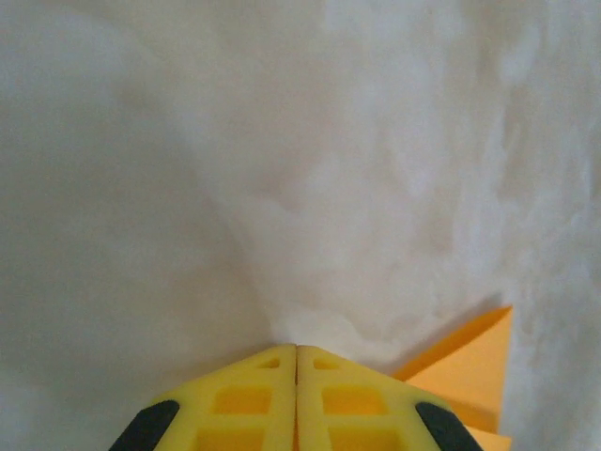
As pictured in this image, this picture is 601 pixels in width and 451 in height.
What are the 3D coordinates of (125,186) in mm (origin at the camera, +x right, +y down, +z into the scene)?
(-30, -8, 66)

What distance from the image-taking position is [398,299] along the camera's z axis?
4.55 inches

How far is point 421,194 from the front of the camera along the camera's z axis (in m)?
0.11

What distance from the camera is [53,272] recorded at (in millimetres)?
62

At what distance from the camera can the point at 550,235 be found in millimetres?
167

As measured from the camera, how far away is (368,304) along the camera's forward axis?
0.355 feet

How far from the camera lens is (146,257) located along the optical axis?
0.07 meters

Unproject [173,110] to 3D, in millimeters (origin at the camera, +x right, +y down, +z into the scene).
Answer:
(-22, -22, 67)

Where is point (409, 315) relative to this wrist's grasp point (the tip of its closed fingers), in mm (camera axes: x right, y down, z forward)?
(37, -6, 27)

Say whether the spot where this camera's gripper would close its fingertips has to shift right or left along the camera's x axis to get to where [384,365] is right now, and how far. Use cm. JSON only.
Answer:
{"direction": "right", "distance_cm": 2.8}

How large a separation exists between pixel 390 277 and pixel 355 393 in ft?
0.15

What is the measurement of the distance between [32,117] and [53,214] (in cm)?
1.5

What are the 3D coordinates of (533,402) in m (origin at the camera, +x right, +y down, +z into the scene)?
(0.133, 0.096, 0.203)

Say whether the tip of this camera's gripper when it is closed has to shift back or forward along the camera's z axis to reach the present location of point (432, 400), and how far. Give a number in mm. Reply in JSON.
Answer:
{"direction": "back", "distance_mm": 29}

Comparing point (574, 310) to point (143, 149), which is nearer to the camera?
point (143, 149)

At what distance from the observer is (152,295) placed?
7.3 centimetres

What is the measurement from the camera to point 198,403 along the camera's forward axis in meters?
0.06

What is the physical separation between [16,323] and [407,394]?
68 millimetres

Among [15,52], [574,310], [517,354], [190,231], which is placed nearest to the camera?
[15,52]

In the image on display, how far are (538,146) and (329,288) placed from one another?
0.11m

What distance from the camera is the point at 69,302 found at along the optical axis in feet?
0.21

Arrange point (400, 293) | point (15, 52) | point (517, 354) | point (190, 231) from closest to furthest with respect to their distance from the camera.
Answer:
point (15, 52)
point (190, 231)
point (400, 293)
point (517, 354)

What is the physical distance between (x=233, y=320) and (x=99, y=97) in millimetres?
52

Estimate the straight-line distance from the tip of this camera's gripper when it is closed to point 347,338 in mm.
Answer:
20

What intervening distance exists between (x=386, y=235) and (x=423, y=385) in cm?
5.9

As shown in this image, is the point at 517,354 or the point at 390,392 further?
the point at 517,354
